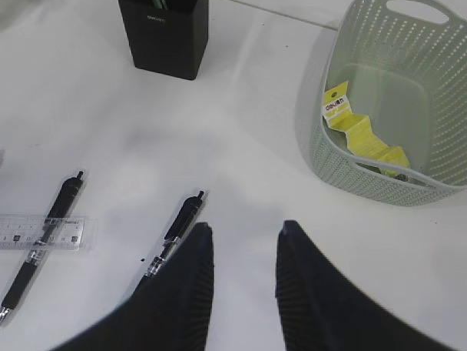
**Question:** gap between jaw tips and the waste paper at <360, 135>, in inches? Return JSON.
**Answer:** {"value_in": 12.9}

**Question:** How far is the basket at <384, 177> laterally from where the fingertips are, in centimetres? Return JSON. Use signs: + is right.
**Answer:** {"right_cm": 12.6}

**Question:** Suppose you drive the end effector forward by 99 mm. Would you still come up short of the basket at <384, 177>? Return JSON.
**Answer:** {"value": true}

